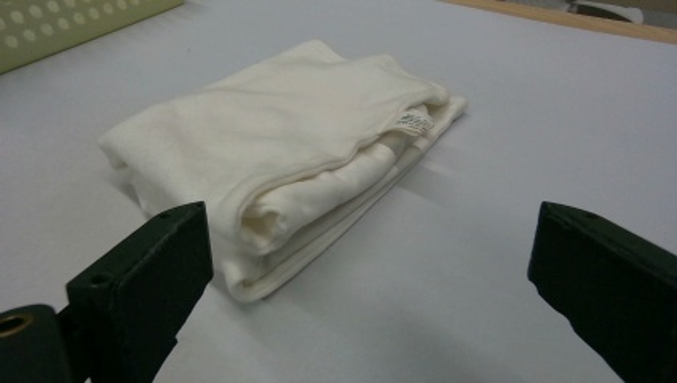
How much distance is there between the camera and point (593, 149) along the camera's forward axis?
20.0 centimetres

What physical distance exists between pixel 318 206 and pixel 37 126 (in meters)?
0.239

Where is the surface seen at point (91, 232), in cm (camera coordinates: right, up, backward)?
(-12.7, -2.1, -17.7)

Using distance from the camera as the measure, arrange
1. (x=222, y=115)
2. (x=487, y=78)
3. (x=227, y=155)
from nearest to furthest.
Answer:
(x=227, y=155)
(x=222, y=115)
(x=487, y=78)

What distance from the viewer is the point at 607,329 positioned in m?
0.071

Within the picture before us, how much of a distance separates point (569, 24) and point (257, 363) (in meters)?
0.431

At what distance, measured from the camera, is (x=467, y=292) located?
144mm

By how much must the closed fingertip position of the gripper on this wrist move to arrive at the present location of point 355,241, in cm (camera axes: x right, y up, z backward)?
(-0.1, -1.8, -5.3)

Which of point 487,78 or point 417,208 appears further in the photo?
point 487,78

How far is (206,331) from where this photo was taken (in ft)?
0.456

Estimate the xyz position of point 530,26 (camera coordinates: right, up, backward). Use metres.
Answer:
(0.178, 0.153, -0.319)

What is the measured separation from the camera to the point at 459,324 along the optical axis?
13.5cm

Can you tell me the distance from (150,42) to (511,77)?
1.084ft

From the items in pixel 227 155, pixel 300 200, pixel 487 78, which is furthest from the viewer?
pixel 487 78

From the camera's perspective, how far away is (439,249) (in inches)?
6.27

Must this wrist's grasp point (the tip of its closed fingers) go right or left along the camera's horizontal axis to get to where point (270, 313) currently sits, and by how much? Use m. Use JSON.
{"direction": "left", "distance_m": 0.036}

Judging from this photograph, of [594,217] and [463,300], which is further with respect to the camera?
[463,300]

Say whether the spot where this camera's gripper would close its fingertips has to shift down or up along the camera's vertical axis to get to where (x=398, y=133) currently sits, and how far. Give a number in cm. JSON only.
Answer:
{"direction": "up", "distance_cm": 3.8}

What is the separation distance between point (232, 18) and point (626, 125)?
1.192 feet

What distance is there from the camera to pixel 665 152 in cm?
19.6

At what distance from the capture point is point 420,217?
172 millimetres

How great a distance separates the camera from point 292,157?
0.535ft

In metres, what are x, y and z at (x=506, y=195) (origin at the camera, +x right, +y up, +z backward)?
(0.088, -0.002, -0.180)

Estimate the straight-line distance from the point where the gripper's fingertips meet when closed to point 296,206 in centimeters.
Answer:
3.2

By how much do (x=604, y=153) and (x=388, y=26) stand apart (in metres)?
0.220

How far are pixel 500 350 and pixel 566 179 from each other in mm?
107

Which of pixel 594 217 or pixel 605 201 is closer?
pixel 594 217
